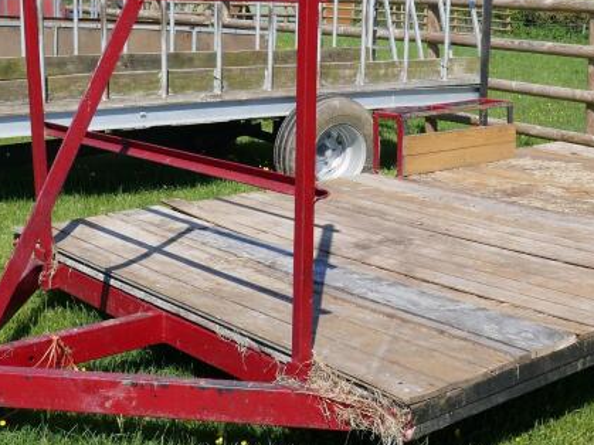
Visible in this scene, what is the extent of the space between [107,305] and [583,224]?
2.52 meters

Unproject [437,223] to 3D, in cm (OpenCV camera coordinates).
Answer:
(75, 0, 556)

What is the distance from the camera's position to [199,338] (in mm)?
4044

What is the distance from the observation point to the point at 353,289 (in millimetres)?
4412

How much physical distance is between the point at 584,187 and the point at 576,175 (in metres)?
0.39

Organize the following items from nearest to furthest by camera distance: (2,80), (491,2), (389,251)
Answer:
(389,251) → (2,80) → (491,2)

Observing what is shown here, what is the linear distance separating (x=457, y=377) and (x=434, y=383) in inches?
3.5

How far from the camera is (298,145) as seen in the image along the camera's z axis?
3209mm

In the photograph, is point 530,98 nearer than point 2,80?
No

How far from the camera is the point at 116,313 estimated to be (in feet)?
15.0

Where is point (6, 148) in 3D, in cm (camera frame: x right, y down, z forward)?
(-225, -58, 822)

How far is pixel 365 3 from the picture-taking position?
28.1ft

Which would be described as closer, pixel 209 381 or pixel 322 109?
pixel 209 381

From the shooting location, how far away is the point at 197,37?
9.85m

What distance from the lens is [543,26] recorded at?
34243 millimetres

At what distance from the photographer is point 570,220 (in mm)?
5586

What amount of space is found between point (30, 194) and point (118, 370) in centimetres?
387

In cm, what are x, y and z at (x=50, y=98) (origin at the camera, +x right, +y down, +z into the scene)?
(-171, -87, 734)

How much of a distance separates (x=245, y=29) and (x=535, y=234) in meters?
6.30

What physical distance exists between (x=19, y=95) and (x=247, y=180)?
4.17m

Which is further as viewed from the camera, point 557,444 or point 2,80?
point 2,80

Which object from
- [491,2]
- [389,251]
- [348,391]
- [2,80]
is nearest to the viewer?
[348,391]

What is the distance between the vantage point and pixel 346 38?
749 inches
